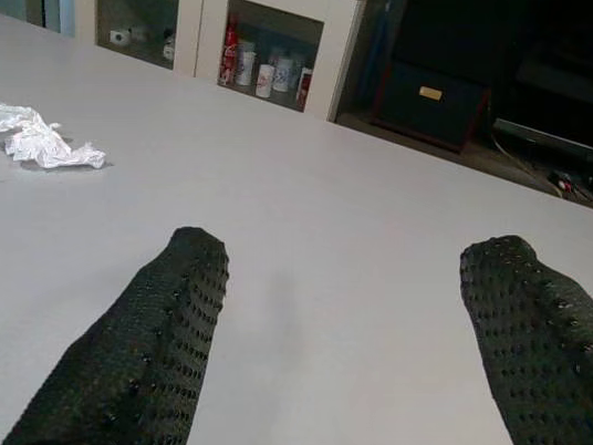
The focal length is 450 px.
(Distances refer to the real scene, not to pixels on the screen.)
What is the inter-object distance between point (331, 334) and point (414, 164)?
367 millimetres

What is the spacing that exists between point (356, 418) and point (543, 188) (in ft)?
3.124

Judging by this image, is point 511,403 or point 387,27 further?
point 387,27

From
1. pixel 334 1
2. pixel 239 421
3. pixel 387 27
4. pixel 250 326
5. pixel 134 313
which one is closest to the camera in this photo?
pixel 134 313

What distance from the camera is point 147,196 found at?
34.2 cm

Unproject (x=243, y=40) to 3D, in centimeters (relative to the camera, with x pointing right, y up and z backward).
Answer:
(-13.0, 45.3, -111.1)

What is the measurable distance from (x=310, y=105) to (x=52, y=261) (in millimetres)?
861

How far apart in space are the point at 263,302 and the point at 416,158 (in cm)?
39.4

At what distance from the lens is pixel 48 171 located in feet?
1.131

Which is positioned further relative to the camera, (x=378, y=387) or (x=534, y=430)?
(x=378, y=387)

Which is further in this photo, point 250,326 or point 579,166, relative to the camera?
point 579,166

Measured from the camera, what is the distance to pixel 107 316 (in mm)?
69

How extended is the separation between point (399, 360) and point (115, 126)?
351mm

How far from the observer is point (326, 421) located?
205 mm

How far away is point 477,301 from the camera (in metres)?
0.094

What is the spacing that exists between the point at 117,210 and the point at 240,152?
0.171 meters

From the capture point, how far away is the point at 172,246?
0.300 ft

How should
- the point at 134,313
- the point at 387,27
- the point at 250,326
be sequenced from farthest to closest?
the point at 387,27
the point at 250,326
the point at 134,313

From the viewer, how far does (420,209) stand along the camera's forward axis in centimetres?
43.9

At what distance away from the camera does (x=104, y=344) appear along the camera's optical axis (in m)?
0.063

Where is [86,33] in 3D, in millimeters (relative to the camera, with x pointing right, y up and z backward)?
(-539, 486, -1162)

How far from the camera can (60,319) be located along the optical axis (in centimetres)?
22.1

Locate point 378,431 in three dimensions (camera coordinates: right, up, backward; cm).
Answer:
(3.8, -9.6, -20.6)
